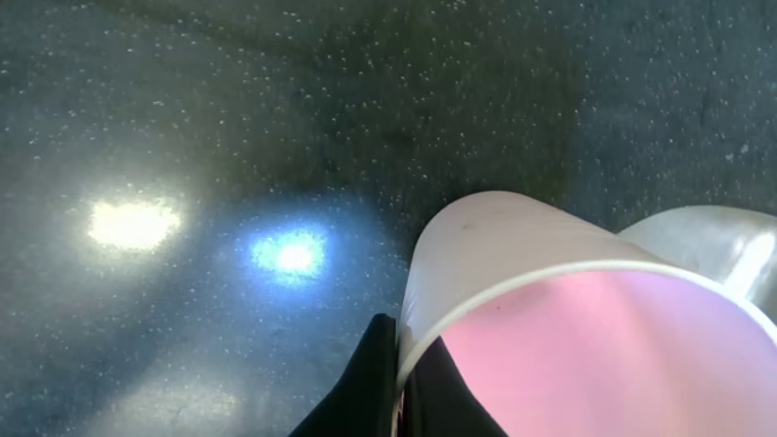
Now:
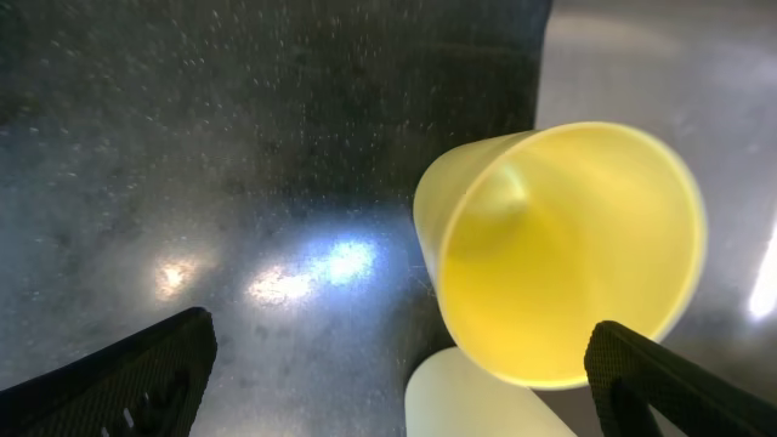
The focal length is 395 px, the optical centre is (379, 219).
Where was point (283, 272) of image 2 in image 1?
out of view
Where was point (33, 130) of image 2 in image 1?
out of view
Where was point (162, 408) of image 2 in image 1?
on the gripper
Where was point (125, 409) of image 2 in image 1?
on the gripper
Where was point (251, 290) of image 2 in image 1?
out of view
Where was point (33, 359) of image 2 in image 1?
out of view
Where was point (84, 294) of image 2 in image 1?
out of view
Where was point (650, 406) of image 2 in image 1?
on the gripper
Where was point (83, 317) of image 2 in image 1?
out of view
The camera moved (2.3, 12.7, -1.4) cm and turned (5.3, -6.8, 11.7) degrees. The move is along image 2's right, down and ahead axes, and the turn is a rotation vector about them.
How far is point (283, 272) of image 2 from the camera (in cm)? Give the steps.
In image 1: out of view, so can't triangulate
Depth by eye ≈ 17.8 cm
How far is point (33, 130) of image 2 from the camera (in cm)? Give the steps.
In image 1: out of view, so can't triangulate
Depth by eye ≈ 14.9 cm
